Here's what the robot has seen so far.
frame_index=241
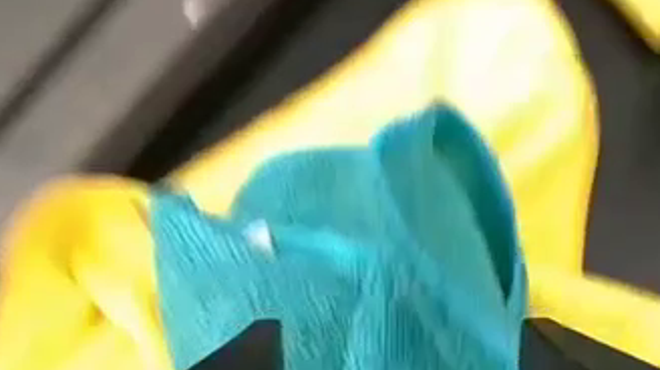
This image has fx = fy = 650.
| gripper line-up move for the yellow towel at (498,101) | right 0.048 meters, then up 0.023 meters |
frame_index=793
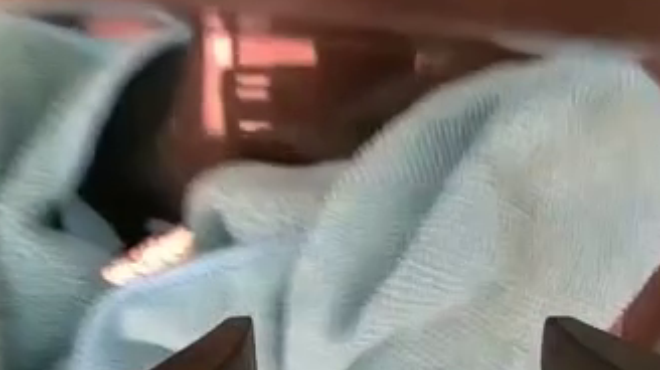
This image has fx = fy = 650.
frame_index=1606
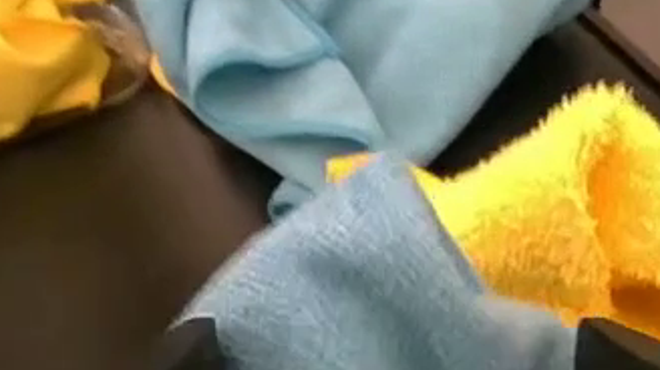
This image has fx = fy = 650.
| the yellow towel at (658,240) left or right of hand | right |
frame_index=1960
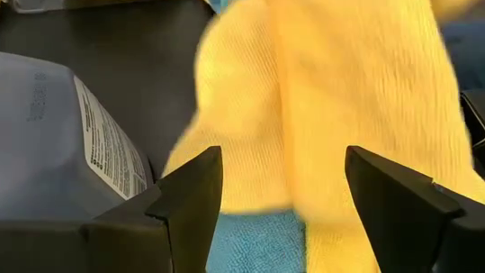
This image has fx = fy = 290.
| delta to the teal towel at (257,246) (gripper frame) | left 0.011 meters, then down 0.080 meters, then forward 0.041 meters |
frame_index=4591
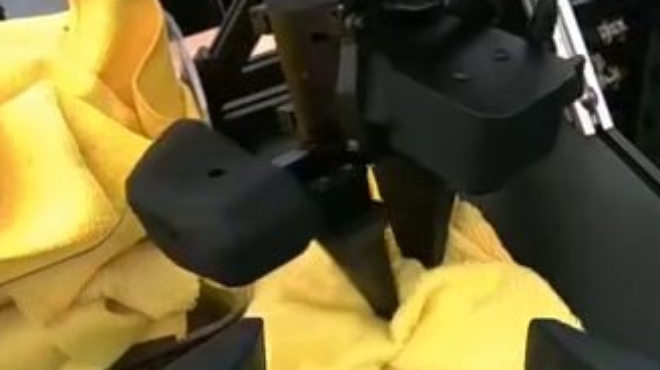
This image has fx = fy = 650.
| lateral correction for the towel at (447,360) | right 0.032 meters |
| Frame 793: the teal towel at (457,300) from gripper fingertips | 0.053 meters |
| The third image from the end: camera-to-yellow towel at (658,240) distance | 0.143 meters |
